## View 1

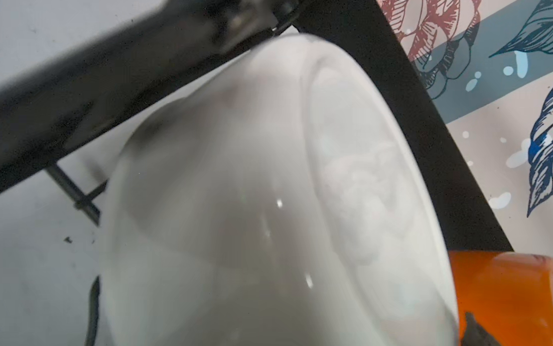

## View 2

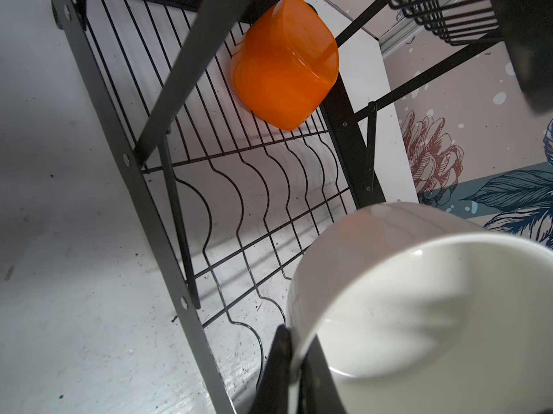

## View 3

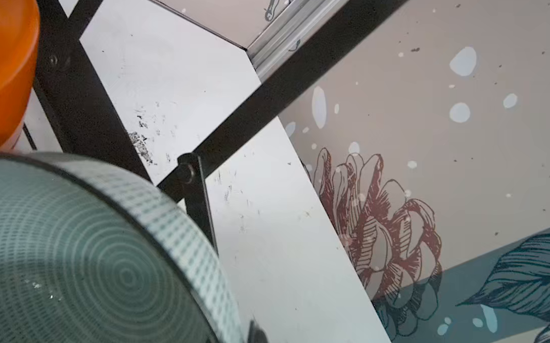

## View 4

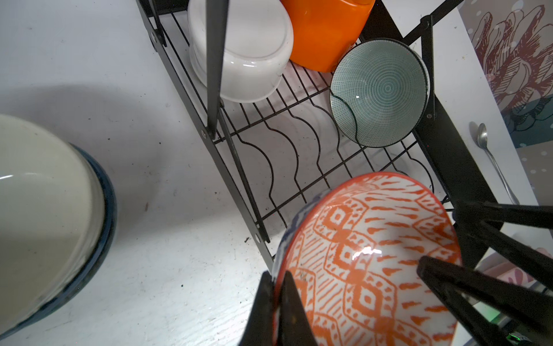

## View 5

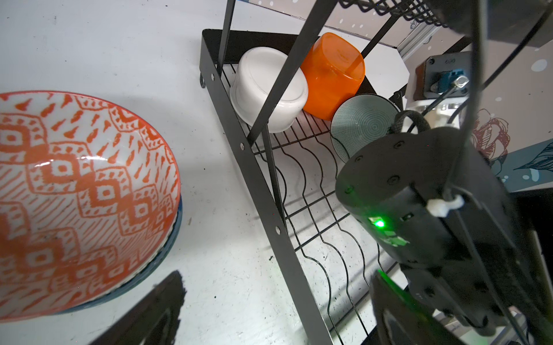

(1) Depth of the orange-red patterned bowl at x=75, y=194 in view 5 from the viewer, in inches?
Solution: 5.7 inches.
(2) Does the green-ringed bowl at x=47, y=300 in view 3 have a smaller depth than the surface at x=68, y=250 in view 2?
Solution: Yes.
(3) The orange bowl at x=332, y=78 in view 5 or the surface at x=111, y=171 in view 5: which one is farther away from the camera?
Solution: The orange bowl at x=332, y=78 in view 5.
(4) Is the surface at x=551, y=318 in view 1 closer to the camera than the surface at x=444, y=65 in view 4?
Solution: Yes.
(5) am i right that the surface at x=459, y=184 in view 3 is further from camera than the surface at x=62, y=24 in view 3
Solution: Yes.
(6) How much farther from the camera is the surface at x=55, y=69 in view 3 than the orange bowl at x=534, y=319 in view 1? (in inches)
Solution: 2.0 inches.
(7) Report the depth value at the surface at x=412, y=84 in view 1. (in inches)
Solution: 7.4 inches.
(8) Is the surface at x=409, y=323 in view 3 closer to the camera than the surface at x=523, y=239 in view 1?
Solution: No.
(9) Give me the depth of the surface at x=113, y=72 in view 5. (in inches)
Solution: 10.0 inches.
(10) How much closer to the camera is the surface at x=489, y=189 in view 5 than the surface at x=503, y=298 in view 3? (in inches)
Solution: 13.8 inches.
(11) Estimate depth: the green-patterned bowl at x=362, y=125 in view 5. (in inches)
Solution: 12.1 inches.
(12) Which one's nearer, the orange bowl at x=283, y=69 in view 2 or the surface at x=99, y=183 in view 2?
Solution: The surface at x=99, y=183 in view 2.
